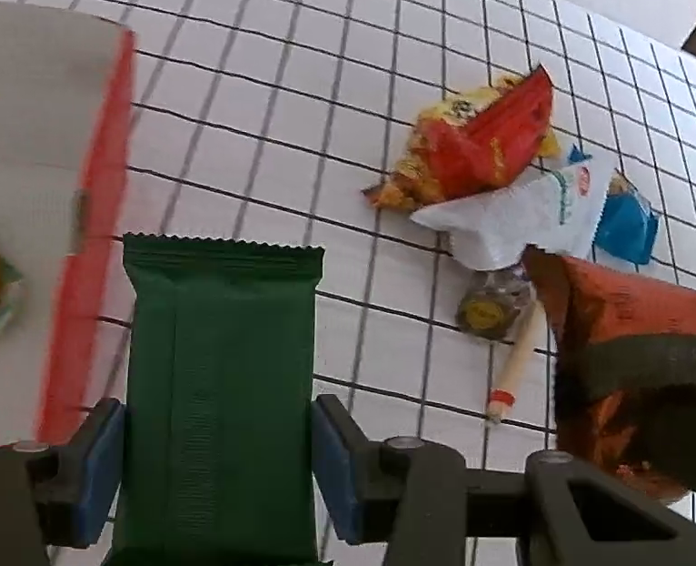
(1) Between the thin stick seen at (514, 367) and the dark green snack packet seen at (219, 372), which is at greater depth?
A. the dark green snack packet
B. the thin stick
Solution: B
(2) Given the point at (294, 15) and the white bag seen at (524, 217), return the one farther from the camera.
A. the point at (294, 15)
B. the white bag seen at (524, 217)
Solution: A
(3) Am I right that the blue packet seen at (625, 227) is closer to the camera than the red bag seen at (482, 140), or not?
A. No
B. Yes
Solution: A
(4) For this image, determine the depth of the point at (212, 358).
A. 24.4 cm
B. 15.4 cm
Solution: B
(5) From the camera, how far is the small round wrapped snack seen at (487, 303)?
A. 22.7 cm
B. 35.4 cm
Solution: B
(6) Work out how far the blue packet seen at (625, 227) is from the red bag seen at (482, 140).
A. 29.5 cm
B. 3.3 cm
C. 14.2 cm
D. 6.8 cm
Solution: C
